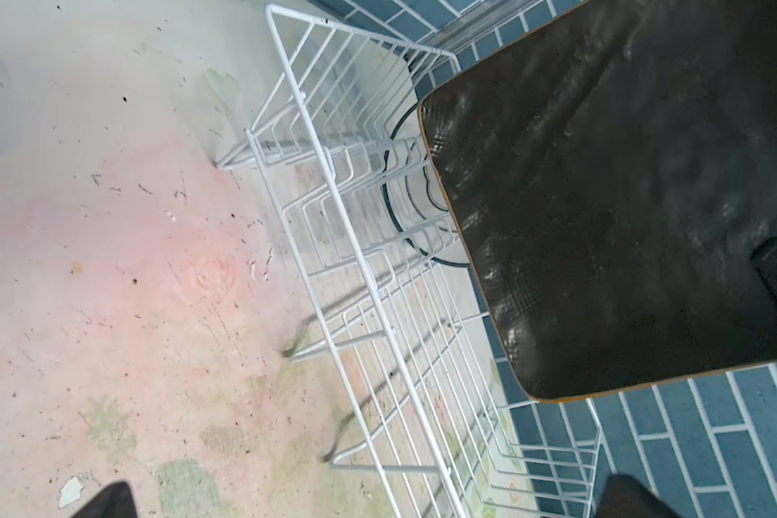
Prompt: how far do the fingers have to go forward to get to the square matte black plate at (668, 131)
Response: 17.8 cm

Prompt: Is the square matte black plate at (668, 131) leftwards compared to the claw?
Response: no

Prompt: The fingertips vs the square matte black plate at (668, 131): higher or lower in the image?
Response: lower

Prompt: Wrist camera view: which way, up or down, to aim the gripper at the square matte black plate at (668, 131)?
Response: up

